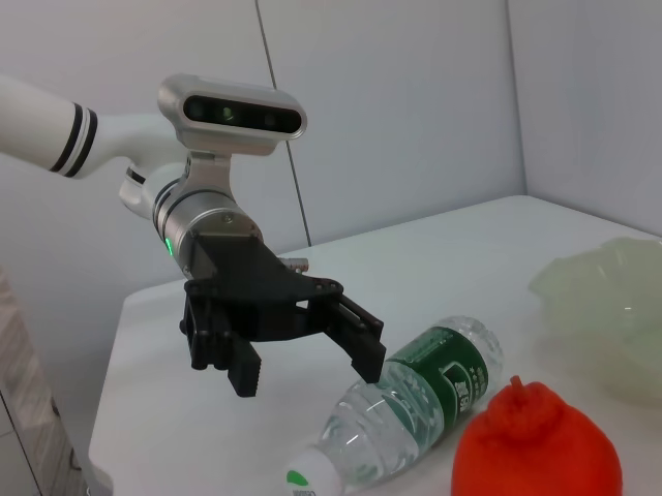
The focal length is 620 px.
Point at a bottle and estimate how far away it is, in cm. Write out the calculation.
Pixel: (414, 398)
Opposite edges: (359, 380), (426, 451)
Apparent span = sqrt((426 - 359)^2 + (451 - 380)^2) = 98 px
Actual span ≈ 6.0 cm
Distance = focal length * actual span / apparent span = 620 * 6.0 / 98 = 38.0 cm
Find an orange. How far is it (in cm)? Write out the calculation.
Pixel: (538, 444)
Opposite edges: (462, 436), (605, 436)
Apparent span = 605 - 462 = 143 px
Actual span ≈ 7.3 cm
Distance = focal length * actual span / apparent span = 620 * 7.3 / 143 = 31.7 cm
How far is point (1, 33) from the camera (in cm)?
75.6
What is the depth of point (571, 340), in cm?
49.7
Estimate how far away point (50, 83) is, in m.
0.79
